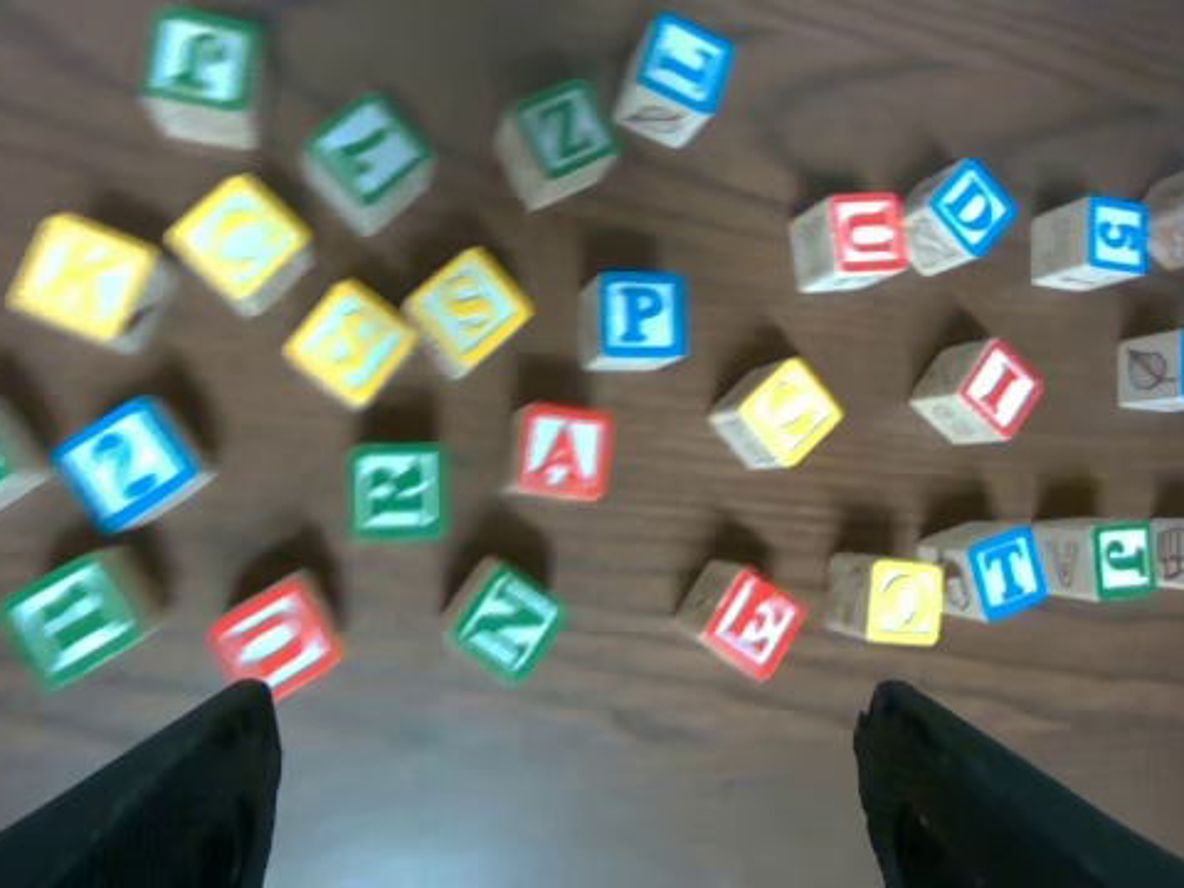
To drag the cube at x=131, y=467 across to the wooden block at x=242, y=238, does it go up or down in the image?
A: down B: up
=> B: up
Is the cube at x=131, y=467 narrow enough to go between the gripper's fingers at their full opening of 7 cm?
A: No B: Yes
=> B: Yes
